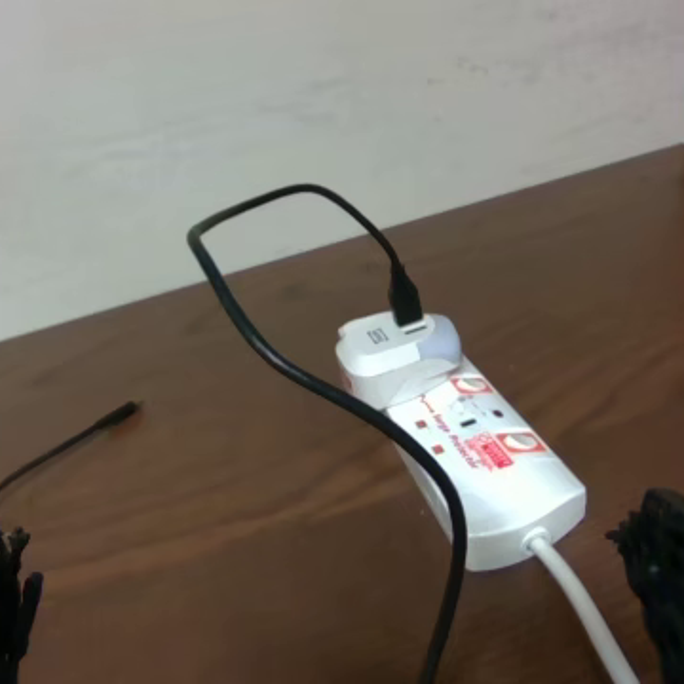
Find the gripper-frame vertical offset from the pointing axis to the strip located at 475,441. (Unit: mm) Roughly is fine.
103 mm down

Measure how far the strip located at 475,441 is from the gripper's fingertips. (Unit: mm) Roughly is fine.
231 mm

